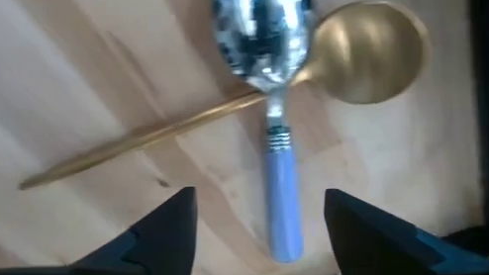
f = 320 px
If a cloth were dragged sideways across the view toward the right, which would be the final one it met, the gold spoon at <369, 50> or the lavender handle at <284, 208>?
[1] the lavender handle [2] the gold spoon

[2]

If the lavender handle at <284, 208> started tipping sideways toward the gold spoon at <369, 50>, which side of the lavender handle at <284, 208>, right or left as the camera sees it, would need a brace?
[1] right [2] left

[1]

